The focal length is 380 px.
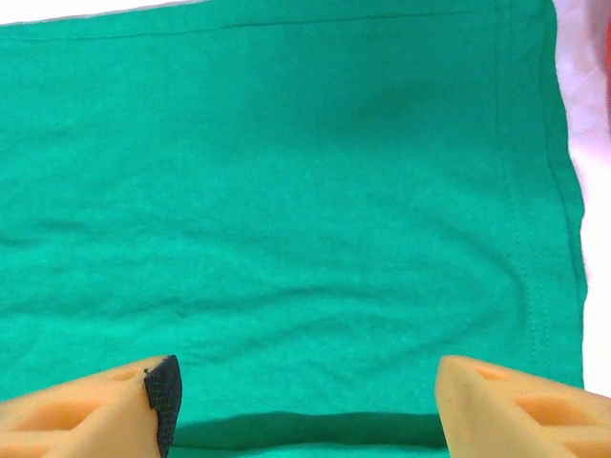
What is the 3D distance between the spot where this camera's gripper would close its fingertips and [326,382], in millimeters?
108

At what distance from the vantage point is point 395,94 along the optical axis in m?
0.18

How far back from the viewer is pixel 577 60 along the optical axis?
0.17m

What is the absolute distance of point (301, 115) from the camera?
0.18 m

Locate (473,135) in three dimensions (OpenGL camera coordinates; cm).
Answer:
(7.9, 4.6, -17.6)

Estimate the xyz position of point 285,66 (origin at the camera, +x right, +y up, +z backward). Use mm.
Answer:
(-10, 82, -184)

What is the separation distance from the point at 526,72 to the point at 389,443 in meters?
0.19

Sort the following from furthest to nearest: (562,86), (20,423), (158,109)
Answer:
(158,109) > (562,86) > (20,423)

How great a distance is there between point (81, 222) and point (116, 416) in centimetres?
16.8

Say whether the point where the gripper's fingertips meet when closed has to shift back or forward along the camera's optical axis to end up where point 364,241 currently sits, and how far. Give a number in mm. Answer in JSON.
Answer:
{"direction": "forward", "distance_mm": 93}

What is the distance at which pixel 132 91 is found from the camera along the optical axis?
0.20m

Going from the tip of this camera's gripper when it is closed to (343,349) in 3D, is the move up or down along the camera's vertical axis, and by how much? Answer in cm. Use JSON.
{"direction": "down", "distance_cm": 2.4}

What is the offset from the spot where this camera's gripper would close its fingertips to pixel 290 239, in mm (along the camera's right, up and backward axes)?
(-8, 32, -97)

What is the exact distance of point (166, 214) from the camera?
19.7cm

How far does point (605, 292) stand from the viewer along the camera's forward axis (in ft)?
0.57

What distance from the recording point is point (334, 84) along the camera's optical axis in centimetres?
18.2

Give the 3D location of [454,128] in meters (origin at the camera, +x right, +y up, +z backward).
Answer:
(0.071, 0.050, -0.177)

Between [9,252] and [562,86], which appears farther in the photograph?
[9,252]

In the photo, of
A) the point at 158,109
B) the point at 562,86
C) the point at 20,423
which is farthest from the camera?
the point at 158,109

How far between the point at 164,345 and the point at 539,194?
8.03 inches

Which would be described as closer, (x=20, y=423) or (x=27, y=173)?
(x=20, y=423)

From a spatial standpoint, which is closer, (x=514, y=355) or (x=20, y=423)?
(x=20, y=423)

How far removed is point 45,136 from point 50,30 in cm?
5.6

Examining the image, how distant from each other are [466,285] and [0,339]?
258 millimetres

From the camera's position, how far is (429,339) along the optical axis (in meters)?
0.18

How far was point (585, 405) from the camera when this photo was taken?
0.216 feet

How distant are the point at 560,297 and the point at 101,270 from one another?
0.23m
